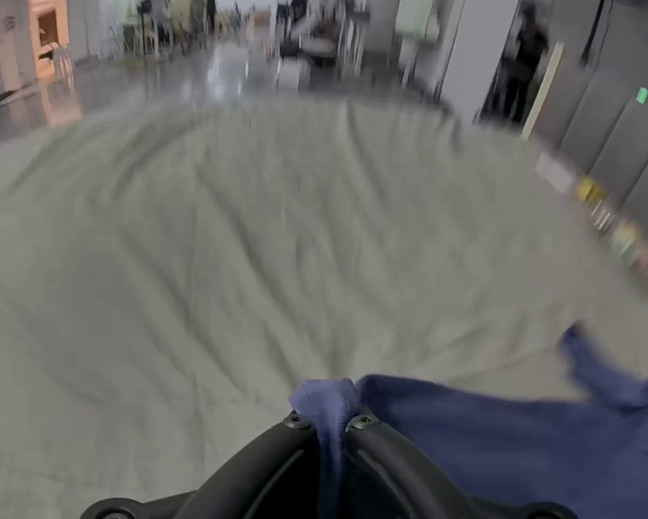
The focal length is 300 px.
At what distance from the camera does pixel column 516, row 69 appear? Answer in cm. 269.7cm or so.
Given pixel column 219, row 393 and pixel column 381, row 231, return the one closer to the camera. It's pixel column 219, row 393.
What's the straight distance from pixel column 528, row 180 over to pixel column 324, row 70? Answer in cm. 339.8cm
From the viewpoint of this shot, is pixel column 474, row 258 under 62cm away? Answer yes or no. yes
How far off is pixel column 528, row 180 from whoever took this picture? Answer in cm. About 62.4cm.
Which is more close to camera, pixel column 422, row 227 or pixel column 324, row 70? Should be pixel column 422, row 227.
